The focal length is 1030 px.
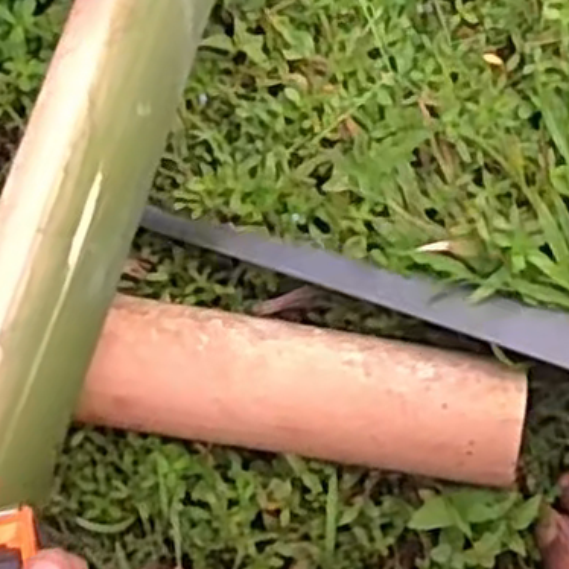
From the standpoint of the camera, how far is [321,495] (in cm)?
63.5

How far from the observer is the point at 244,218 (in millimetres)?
688

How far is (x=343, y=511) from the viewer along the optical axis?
0.64 meters

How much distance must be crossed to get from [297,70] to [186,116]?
84 mm

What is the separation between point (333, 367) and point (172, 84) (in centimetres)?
18.9

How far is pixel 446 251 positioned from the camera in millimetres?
637

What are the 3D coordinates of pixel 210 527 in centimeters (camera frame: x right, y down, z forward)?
(-4.3, 14.4, 62.9)

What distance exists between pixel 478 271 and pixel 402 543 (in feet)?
0.58

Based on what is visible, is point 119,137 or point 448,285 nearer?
point 119,137

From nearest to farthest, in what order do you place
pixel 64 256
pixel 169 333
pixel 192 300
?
1. pixel 64 256
2. pixel 169 333
3. pixel 192 300

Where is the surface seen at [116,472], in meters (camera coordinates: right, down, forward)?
(-0.105, 0.117, 0.665)

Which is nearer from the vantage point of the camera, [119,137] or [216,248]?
[119,137]

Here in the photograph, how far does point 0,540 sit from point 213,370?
0.650ft

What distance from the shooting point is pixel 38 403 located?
54.9cm

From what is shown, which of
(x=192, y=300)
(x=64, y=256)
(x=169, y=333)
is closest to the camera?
(x=64, y=256)

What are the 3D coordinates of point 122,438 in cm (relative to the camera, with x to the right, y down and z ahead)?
(-10.2, 9.7, 66.7)

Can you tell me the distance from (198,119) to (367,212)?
0.14m

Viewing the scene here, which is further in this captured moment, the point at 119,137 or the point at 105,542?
the point at 105,542

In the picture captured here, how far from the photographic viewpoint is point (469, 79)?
0.69 meters

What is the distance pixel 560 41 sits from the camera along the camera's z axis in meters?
0.68

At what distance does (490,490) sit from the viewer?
0.61m

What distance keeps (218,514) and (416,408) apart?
0.14 meters

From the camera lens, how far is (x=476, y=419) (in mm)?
586
